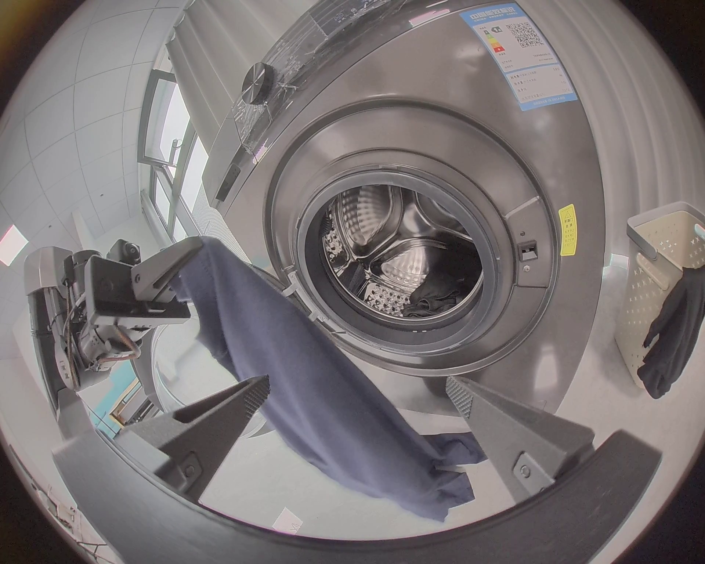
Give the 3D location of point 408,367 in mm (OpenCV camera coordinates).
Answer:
(117, 184, 372)

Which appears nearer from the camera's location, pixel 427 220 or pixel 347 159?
pixel 347 159

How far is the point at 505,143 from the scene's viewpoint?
117mm

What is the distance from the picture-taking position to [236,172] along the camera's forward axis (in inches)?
10.58

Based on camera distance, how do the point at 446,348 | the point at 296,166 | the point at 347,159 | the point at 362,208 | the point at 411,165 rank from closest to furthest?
1. the point at 411,165
2. the point at 347,159
3. the point at 296,166
4. the point at 446,348
5. the point at 362,208

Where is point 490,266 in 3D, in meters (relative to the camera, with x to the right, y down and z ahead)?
(0.157, -0.017, 0.190)

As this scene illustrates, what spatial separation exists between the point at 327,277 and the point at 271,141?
26.9 centimetres

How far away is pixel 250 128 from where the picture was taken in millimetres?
202

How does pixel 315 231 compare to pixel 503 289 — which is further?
pixel 315 231

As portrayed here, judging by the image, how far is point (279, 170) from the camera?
0.243m

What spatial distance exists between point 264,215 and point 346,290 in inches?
9.26

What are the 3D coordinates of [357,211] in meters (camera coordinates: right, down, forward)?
(0.013, -0.209, 0.558)

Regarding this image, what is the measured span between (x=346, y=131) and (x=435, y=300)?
0.374m

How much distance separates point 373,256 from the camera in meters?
0.627

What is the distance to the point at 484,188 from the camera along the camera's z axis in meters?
0.155

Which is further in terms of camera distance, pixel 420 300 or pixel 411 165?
pixel 420 300

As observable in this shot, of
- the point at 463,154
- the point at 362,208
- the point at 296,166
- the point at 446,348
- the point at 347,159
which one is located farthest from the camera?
the point at 362,208

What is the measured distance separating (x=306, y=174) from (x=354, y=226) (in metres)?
0.364

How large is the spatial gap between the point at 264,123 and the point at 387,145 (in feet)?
0.559

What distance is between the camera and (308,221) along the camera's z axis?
27.4 cm

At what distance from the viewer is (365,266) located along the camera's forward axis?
65.1 centimetres

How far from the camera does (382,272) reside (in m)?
0.649

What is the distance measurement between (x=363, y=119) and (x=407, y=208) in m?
0.335
